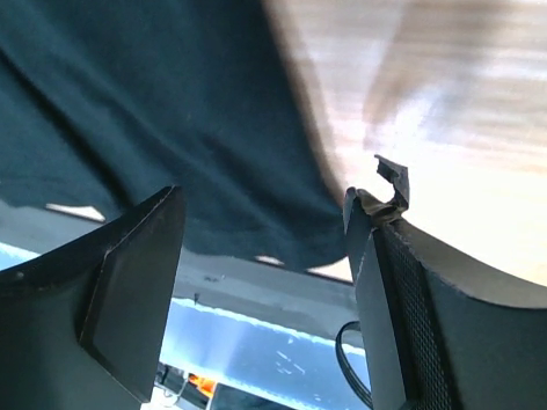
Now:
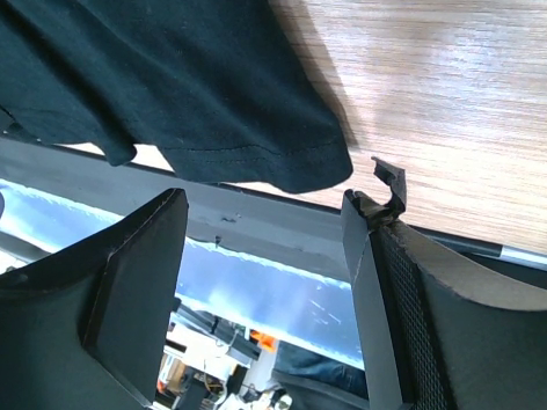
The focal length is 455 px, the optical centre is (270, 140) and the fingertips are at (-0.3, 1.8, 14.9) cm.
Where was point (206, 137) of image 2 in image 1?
[221, 218]
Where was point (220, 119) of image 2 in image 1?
[237, 205]
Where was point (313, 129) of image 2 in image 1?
[322, 218]
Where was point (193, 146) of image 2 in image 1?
[207, 225]
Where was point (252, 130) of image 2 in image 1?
[266, 216]
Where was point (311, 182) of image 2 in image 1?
[313, 260]
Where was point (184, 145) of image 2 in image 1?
[198, 224]
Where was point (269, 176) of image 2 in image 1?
[276, 254]
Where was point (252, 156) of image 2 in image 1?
[262, 236]
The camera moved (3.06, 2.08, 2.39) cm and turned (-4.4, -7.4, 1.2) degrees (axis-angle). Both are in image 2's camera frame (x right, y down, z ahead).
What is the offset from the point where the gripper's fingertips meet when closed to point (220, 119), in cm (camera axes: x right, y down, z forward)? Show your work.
Same point in image 1: (237, 205)
Lens distortion: small
Without the rotation = (237, 205) rotated by (4.4, 7.4, -1.2) degrees = (297, 170)
Disparity in x = 297 - 220 = 77 px
Pixels from centre = 297 - 270 = 27 px
Depth = (focal length · move right - pixels from centre · move ahead) / disparity = (455 · 3.06 - 27 · 2.39) / 77 = (1392.3 - 64.53) / 77 = 1327.77 / 77 = 17.2 cm
Right of the camera = (x - centre x) · depth / focal length = (220 - 270) · 17.2 / 455 = -1.9 cm
Down from the camera = (y - centre y) · depth / focal length = (119 - 140) · 17.2 / 455 = -0.8 cm
From the fingertips = (right, down, depth) - fingertips = (-1.9, -0.8, 17.2) - (-0.3, 1.8, 14.9) = (-1.6, -2.6, 2.3) cm
If I closed now, would that point be between the fingertips? no
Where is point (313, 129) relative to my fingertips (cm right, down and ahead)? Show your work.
Same point in image 1: (322, 218)
Lens distortion: small
Without the rotation = (322, 218) rotated by (4.4, 7.4, -1.2) degrees = (383, 182)
Disparity in x = 383 - 313 = 70 px
Pixels from centre = 383 - 270 = 113 px
Depth = (focal length · move right - pixels from centre · move ahead) / disparity = (455 · 3.06 - 113 · 2.39) / 70 = (1392.3 - 270.07) / 70 = 1122.23 / 70 = 16.0 cm
Right of the camera = (x - centre x) · depth / focal length = (313 - 270) · 16.0 / 455 = 1.5 cm
Down from the camera = (y - centre y) · depth / focal length = (129 - 140) · 16.0 / 455 = -0.4 cm
From the fingertips = (right, down, depth) - fingertips = (1.5, -0.4, 16.0) - (-0.3, 1.8, 14.9) = (1.8, -2.2, 1.1) cm
If I closed now, would that point be between the fingertips? no
